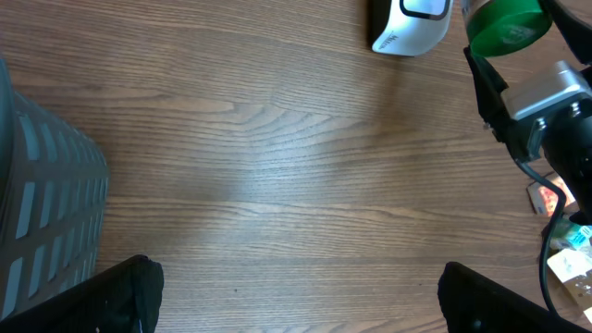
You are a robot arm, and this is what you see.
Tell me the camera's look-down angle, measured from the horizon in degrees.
74
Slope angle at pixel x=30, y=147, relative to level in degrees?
83
